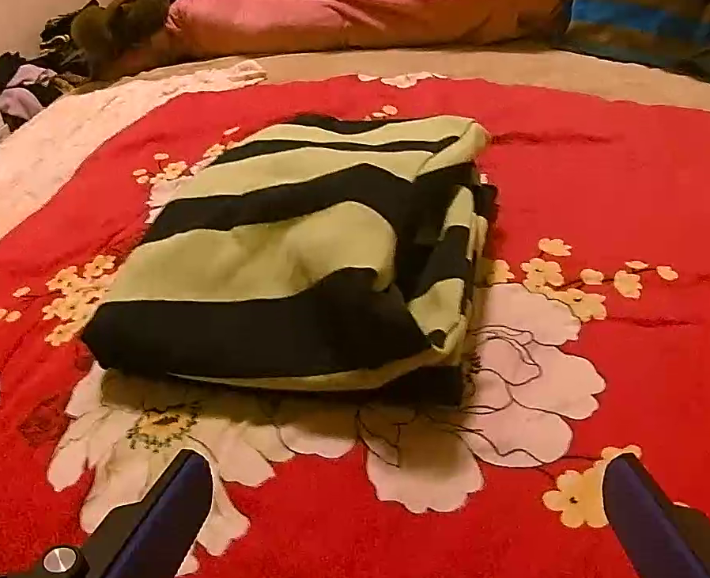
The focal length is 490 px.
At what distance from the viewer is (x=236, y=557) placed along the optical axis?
0.17 meters

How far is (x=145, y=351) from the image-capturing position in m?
0.23

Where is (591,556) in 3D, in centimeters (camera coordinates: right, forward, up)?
(8.5, 14.3, -9.8)

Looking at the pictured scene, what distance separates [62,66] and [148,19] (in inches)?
51.47

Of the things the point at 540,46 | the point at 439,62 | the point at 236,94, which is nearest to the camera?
the point at 236,94

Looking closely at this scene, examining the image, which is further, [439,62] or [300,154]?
[439,62]

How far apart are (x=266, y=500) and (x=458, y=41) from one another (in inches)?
34.90

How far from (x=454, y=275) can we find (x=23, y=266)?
390 millimetres

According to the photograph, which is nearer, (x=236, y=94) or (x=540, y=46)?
(x=236, y=94)

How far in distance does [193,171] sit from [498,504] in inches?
17.34

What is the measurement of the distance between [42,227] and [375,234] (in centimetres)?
42.3

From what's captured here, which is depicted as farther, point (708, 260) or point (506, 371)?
point (708, 260)

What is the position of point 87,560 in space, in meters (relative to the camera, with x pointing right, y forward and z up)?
(-0.051, 0.069, -0.048)

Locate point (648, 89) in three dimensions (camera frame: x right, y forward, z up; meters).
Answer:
(0.446, 0.610, 0.324)

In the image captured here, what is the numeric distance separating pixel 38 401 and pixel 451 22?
0.87 meters

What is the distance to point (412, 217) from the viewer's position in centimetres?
23.4

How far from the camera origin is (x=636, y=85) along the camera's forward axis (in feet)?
2.06

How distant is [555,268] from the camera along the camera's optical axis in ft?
0.95

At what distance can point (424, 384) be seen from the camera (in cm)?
21.3

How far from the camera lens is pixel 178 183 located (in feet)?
1.53

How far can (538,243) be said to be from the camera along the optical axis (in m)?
0.31

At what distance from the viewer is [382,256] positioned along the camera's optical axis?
189 mm

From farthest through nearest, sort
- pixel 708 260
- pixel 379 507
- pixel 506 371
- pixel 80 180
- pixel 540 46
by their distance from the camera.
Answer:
pixel 540 46 → pixel 80 180 → pixel 708 260 → pixel 506 371 → pixel 379 507
